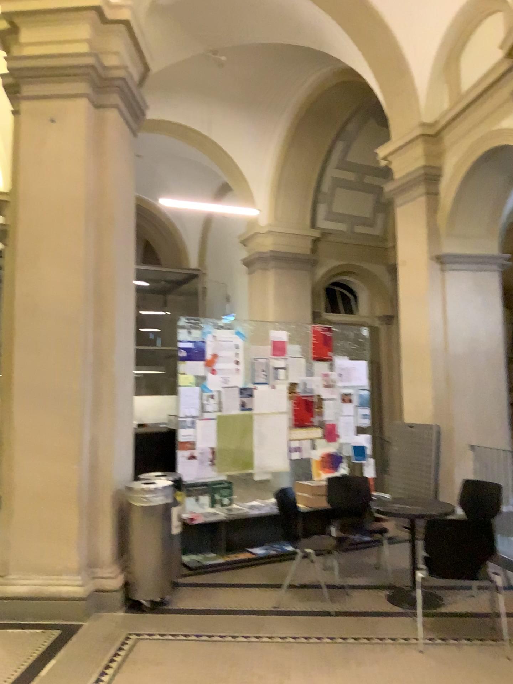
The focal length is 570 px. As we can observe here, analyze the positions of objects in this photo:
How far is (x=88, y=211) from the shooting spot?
4.48 m

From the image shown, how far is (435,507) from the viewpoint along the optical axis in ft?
13.9

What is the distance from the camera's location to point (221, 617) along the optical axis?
407cm

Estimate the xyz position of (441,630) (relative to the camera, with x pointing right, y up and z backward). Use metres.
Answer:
(1.23, -1.96, -3.83)

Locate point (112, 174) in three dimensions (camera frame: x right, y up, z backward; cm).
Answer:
(-121, 139, -474)

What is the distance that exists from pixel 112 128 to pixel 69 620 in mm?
3823

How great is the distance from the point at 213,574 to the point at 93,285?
262 cm

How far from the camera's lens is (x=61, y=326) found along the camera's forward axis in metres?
4.34

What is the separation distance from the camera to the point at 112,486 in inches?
180

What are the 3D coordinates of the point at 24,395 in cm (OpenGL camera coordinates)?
(-177, -42, -432)

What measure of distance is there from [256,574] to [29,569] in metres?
1.82

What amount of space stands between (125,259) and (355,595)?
329 centimetres

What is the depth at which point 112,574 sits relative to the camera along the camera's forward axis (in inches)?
173

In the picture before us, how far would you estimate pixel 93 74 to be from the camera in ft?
15.0

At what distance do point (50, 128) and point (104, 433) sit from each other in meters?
2.45

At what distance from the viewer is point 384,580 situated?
4.62 m

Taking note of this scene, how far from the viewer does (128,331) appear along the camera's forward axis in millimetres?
4910

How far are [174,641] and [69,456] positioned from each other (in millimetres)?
1495
